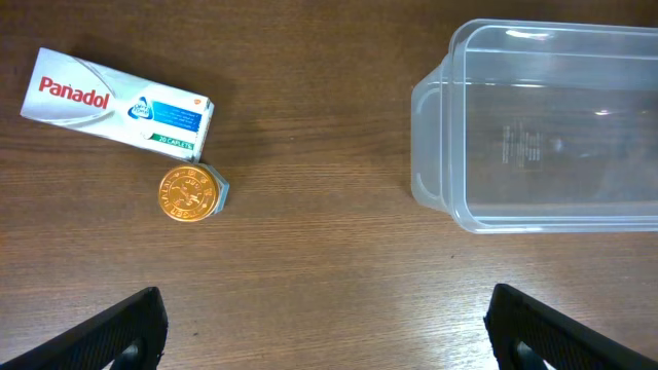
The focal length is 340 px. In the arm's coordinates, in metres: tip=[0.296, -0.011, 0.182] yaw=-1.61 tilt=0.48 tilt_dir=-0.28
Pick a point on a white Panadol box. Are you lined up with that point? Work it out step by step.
White Panadol box: at (85, 98)
Where the gripper would land: (300, 226)
Error right in the picture ≈ -0.157 m
Error up in the picture ≈ 0.096 m
Picture right, in the arm's axes = (cos(yaw), sin(yaw)) = (cos(-1.61), sin(-1.61)) = (-0.039, -0.999)
Picture up, in the arm's axes = (-sin(yaw), cos(yaw)) = (0.999, -0.039)
Move = error right × picture right + error up × picture up = -0.157 × (-0.039, -0.999) + 0.096 × (0.999, -0.039) = (0.102, 0.153) m
Target = tip + move = (0.296, -0.011) + (0.102, 0.153) = (0.398, 0.142) m
Length of the move = √(0.102² + 0.153²) = 0.184 m
Lined up (within 0.02 m)? 0.184 ≥ 0.02, so no
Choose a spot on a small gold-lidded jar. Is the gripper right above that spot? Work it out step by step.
Small gold-lidded jar: at (192, 191)
Where the gripper would land: (300, 226)
Error right in the picture ≈ -0.075 m
Error up in the picture ≈ 0.030 m
Picture right, in the arm's axes = (cos(yaw), sin(yaw)) = (cos(-1.61), sin(-1.61)) = (-0.039, -0.999)
Picture up, in the arm's axes = (-sin(yaw), cos(yaw)) = (0.999, -0.039)
Move = error right × picture right + error up × picture up = -0.075 × (-0.039, -0.999) + 0.030 × (0.999, -0.039) = (0.033, 0.074) m
Target = tip + move = (0.296, -0.011) + (0.033, 0.074) = (0.329, 0.063) m
Length of the move = √(0.033² + 0.074²) = 0.081 m
Lined up (within 0.02 m)? 0.081 ≥ 0.02, so no
